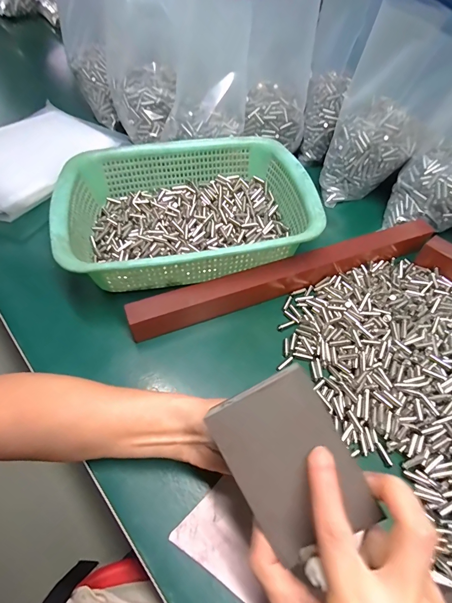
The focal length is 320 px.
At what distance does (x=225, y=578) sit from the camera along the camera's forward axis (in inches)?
9.17

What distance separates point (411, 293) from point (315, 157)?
296 millimetres

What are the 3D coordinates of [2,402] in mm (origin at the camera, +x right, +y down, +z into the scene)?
(-176, 80, 252)

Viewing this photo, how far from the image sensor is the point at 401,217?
17.70 inches

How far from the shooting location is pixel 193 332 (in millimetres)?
358

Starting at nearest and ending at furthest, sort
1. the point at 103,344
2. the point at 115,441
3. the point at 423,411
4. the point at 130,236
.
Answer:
1. the point at 115,441
2. the point at 423,411
3. the point at 103,344
4. the point at 130,236

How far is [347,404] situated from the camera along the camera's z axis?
309 mm

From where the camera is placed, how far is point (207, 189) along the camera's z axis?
1.547ft

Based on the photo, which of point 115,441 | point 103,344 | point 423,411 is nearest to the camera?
point 115,441

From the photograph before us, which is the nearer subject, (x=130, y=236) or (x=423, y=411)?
(x=423, y=411)

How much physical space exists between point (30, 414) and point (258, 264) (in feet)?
0.858

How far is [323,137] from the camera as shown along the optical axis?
51.6cm

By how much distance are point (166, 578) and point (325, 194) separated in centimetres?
50.3

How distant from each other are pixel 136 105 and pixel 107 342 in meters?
0.392

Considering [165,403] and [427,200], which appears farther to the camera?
[427,200]

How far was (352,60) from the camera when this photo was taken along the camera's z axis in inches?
17.07

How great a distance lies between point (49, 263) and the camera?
1.335ft

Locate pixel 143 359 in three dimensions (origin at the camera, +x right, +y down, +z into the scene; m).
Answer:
(-0.089, 0.063, 0.346)

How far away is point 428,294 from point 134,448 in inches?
14.07

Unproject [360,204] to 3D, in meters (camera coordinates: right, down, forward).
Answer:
(0.217, -0.156, 0.516)

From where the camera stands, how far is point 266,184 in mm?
472

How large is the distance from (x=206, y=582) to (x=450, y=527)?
193 mm

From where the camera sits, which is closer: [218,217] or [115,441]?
[115,441]
